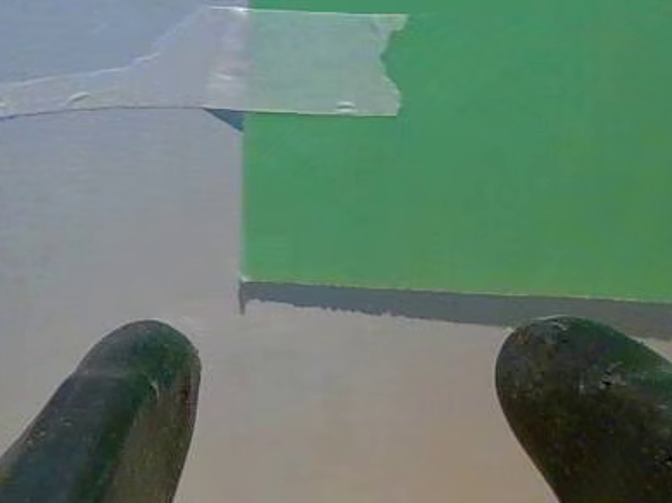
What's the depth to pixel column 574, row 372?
83 mm
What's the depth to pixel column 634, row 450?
70 mm
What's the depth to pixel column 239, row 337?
385 mm
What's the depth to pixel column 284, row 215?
348 mm
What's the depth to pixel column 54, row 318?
372 mm
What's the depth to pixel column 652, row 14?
310 mm
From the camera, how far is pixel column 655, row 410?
70 mm
